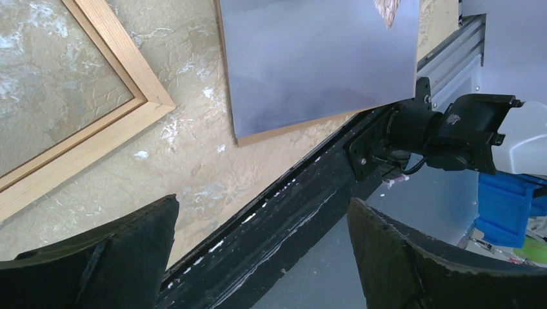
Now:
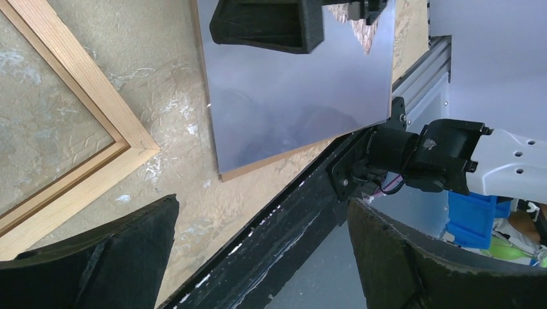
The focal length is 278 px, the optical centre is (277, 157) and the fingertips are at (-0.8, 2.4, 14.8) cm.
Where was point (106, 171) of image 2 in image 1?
[124, 122]
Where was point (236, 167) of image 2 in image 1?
[251, 133]
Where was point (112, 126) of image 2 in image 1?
[131, 80]
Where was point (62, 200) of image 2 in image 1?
[85, 146]
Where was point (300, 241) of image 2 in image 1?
[315, 218]
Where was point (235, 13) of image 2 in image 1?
out of view
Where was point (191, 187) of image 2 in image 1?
[205, 150]
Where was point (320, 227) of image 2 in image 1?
[337, 206]
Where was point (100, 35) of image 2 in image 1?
out of view
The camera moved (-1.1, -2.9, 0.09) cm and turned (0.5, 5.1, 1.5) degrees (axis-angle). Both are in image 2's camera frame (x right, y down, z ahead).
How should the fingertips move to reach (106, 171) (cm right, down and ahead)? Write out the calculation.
In image 1: (124, 122)
Lens distortion: small
With the camera's turn undone = (124, 122) rotated by (-0.5, -5.1, -1.5) degrees = (89, 127)
Parallax in y = 127 − 171 = -44 px
Pixels from centre = 127 − 157 = -30 px
Depth = (focal length × move down − pixels from centre × move ahead) ÷ parallax = (278 × (-2.9) − (-30) × 0.09) ÷ (-44) = (-806.2 − (-2.7)) ÷ (-44) = -803.5 ÷ (-44) = 18.3 cm
Right of the camera ≈ -11.5 cm
Down from the camera ≈ 1.0 cm
Offset = (right, down, depth) − fingertips = (-11.5, 1.0, 18.3) − (-0.8, 2.4, 14.8) = (-10.7, -1.4, 3.5) cm
Between the fingers? no
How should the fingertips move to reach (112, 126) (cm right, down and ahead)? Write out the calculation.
In image 1: (131, 80)
Lens distortion: small
With the camera's turn undone = (131, 80) rotated by (-0.5, -5.1, -1.5) degrees = (96, 83)
Parallax in y = 83 − 126 = -43 px
Pixels from centre = 83 − 157 = -74 px
Depth = (focal length × move down − pixels from centre × move ahead) ÷ parallax = (278 × (-2.9) − (-74) × 0.09) ÷ (-43) = (-806.2 − (-6.66)) ÷ (-43) = -799.54 ÷ (-43) = 18.6 cm
Right of the camera ≈ -11.2 cm
Down from the camera ≈ -2.1 cm
Offset = (right, down, depth) − fingertips = (-11.2, -2.1, 18.6) − (-0.8, 2.4, 14.8) = (-10.4, -4.5, 3.8) cm
Between the fingers? no
